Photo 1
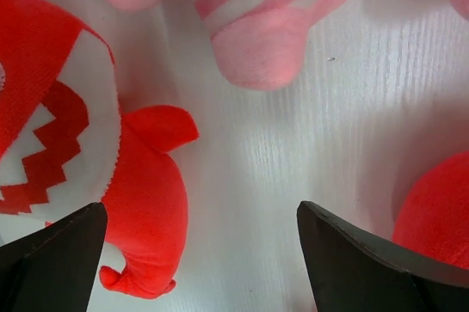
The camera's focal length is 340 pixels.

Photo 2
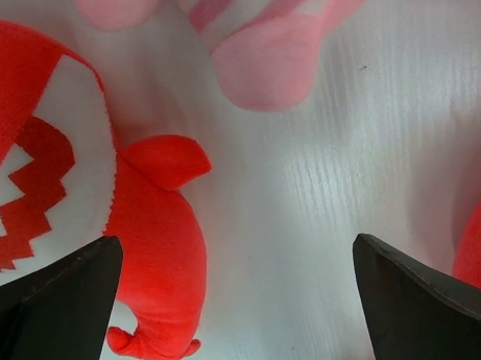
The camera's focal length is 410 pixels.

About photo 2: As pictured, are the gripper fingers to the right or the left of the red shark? right
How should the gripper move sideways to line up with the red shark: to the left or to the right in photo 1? left
